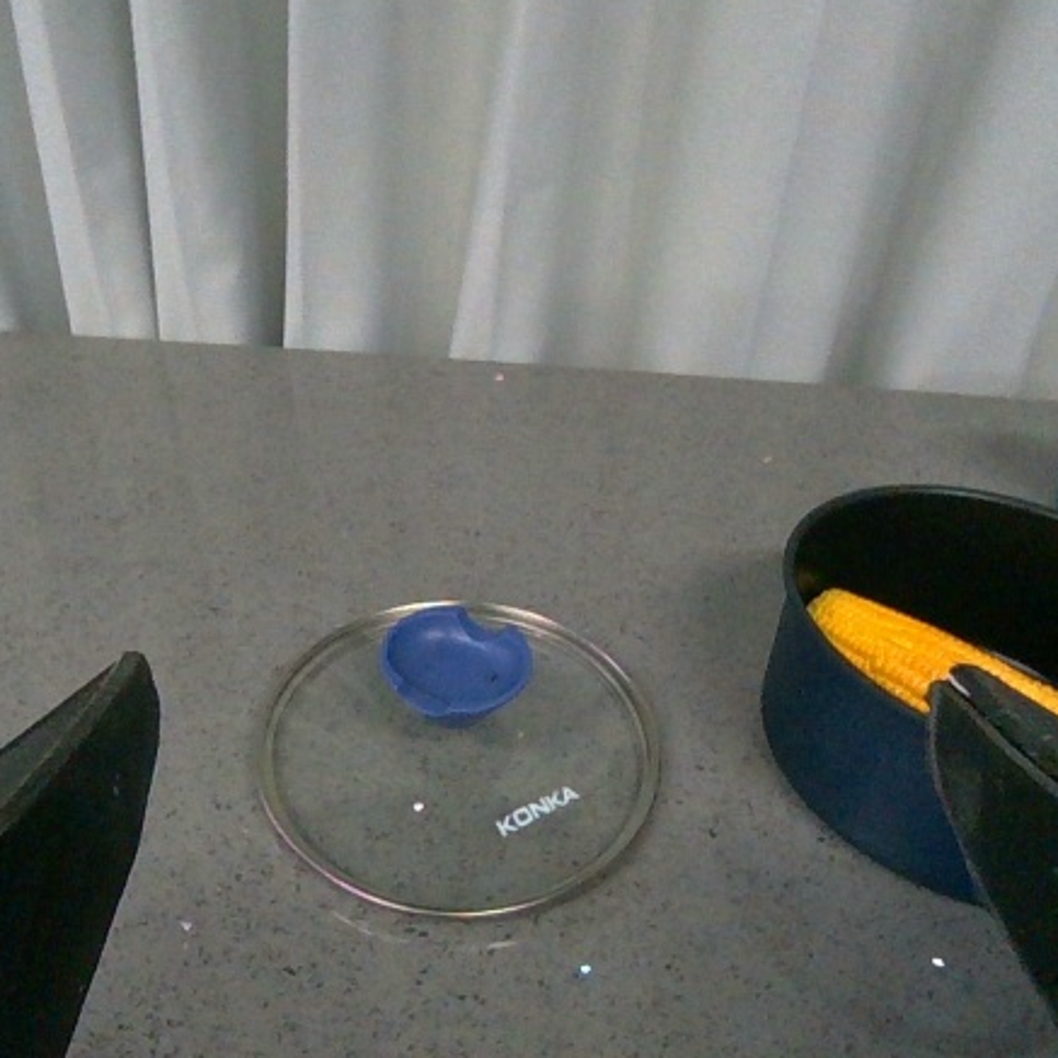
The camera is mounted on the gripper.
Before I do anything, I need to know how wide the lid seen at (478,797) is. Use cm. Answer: 16.6 cm
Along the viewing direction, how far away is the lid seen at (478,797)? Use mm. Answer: 388 mm
